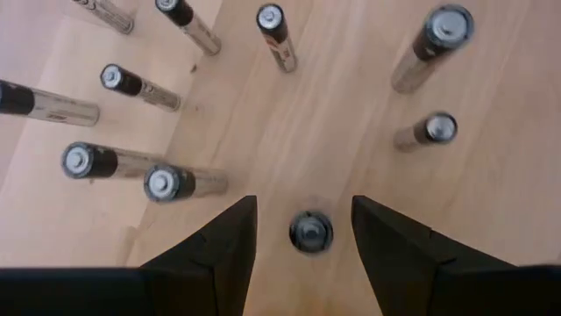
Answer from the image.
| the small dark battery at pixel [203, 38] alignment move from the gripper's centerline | 1.9 inches to the left, 2.5 inches up |
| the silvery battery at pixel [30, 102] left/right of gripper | left |
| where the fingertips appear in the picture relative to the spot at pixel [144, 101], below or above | below |
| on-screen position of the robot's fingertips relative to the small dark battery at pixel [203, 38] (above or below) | below |
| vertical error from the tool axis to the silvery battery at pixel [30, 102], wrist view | 1.5 inches up |
